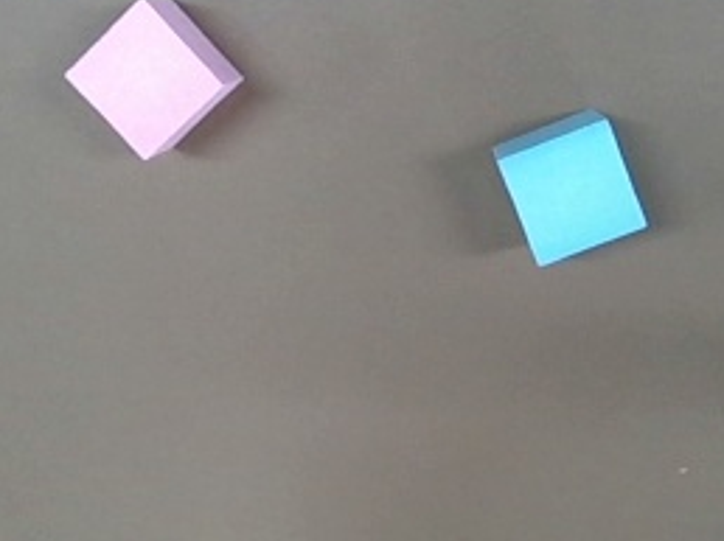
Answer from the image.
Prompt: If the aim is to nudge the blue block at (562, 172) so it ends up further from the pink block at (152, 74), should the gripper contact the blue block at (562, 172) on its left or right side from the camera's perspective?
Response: left

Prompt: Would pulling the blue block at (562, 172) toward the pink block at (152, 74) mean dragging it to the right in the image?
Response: no

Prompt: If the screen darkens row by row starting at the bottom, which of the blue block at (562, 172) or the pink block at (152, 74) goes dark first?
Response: the blue block

